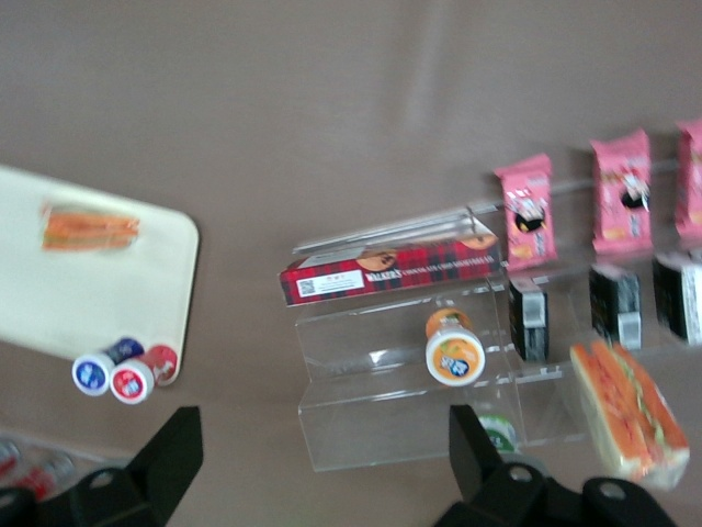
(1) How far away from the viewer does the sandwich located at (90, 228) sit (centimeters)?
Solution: Approx. 56 cm.
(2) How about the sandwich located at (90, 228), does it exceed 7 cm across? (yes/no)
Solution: No.
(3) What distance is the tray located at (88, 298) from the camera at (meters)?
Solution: Approx. 0.64 m.
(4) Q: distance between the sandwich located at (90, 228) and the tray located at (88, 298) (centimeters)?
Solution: Approx. 14 cm.
